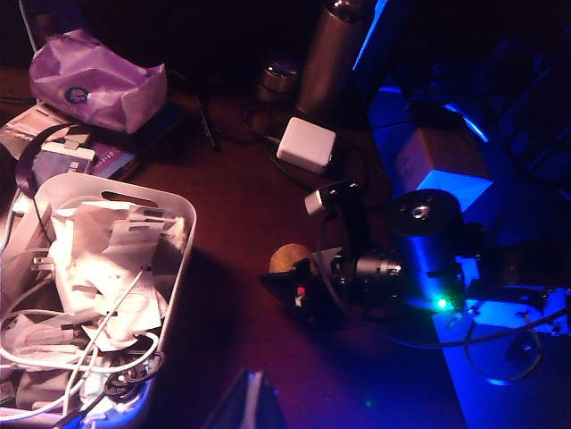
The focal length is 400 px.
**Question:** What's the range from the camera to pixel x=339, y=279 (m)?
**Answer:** 0.409 m

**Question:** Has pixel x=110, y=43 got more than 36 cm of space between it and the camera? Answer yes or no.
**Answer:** yes

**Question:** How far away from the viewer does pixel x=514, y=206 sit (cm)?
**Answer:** 194.2 cm

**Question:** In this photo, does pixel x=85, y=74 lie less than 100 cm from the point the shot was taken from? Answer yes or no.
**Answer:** yes

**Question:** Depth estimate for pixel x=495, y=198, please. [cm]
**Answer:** 194.1 cm

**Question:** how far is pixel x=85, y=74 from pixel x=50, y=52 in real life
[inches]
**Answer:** 2.2 in

